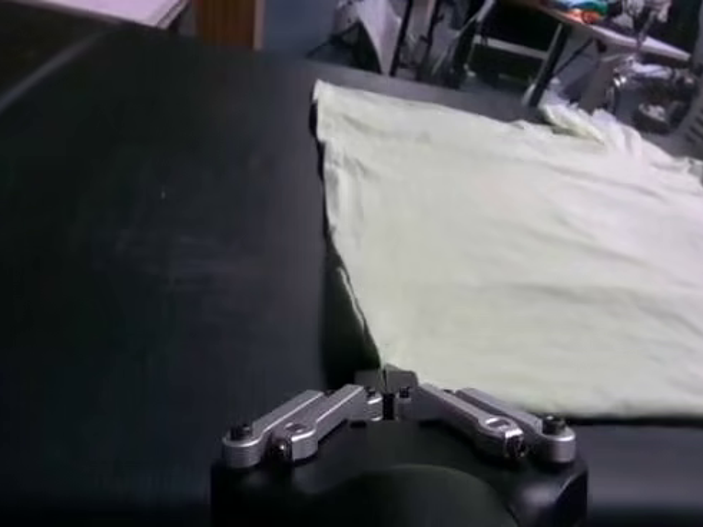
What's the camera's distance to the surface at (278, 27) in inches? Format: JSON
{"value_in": 143}

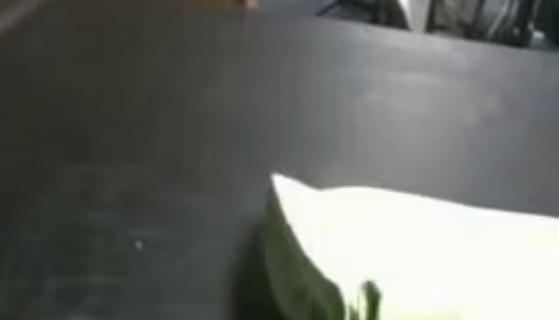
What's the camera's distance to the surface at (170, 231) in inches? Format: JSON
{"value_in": 11}

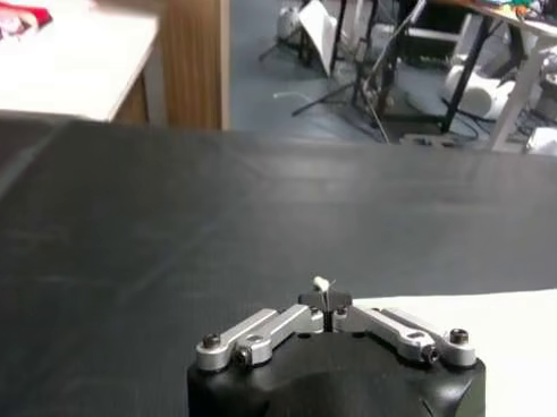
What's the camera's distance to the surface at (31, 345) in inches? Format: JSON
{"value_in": 8}

